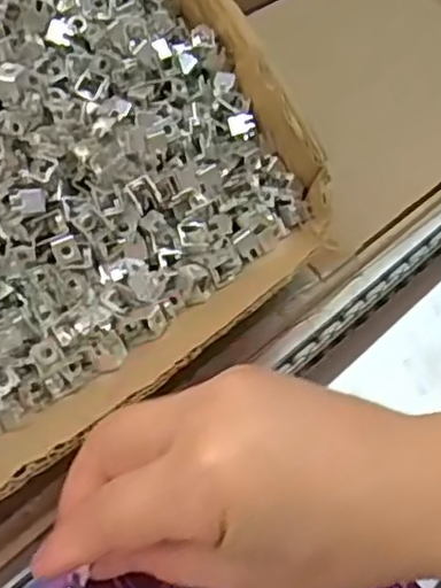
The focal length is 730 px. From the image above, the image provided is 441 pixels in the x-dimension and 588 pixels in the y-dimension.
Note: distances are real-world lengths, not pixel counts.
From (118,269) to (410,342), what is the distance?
195mm

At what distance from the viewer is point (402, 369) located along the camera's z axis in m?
0.423

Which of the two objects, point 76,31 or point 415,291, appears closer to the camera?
point 76,31

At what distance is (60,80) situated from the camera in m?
0.343

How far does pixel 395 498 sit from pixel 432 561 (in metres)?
0.022

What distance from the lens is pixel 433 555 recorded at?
22.4 cm

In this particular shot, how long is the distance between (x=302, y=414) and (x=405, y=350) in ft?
0.686

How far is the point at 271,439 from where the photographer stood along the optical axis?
22.3 cm

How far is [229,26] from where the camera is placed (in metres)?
0.363

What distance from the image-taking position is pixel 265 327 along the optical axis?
14.13 inches

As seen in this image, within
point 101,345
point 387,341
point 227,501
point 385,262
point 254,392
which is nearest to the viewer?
point 227,501

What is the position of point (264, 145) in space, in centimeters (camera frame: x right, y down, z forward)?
(2.2, -7.5, 36.5)

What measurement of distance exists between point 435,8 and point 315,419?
417 millimetres

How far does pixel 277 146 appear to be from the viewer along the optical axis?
0.360 metres

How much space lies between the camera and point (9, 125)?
1.059 feet

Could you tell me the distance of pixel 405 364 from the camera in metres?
0.423

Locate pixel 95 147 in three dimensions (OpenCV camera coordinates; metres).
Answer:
(-0.056, -0.066, 0.331)

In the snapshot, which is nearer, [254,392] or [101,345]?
[254,392]

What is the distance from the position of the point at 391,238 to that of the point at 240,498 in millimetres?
224

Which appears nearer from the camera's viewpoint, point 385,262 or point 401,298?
point 385,262

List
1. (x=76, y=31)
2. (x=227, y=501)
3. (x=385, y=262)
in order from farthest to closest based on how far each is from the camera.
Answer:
(x=385, y=262) > (x=76, y=31) > (x=227, y=501)

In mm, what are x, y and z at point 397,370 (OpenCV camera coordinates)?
(103, 44, 423)

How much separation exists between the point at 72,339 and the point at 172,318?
4.2cm
